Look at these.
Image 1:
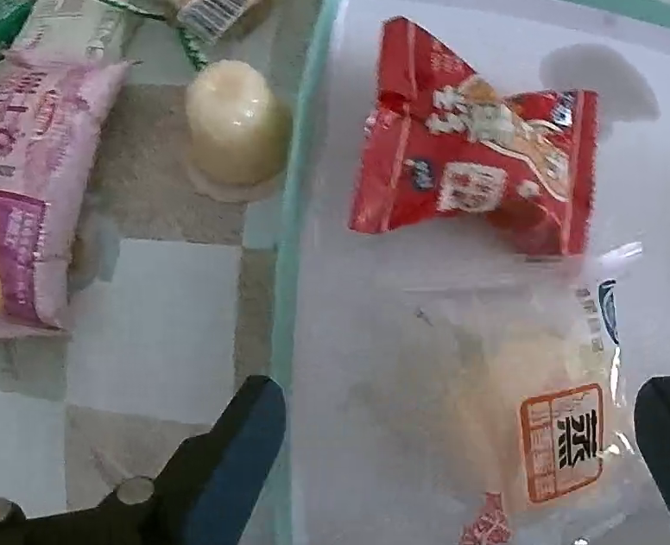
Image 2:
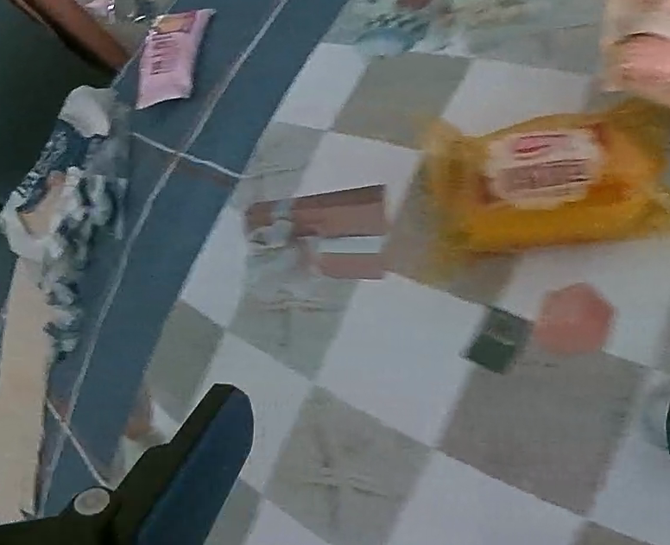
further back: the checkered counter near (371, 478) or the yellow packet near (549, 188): checkered counter
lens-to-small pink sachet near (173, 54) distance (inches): 15.6
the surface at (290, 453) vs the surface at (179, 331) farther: surface at (179, 331)
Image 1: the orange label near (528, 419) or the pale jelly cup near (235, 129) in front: orange label
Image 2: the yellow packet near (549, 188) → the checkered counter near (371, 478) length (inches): 5.6
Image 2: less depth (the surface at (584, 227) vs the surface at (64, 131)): surface at (584, 227)
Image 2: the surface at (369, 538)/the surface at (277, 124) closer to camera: surface at (369, 538)
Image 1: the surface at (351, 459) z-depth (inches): 6.8
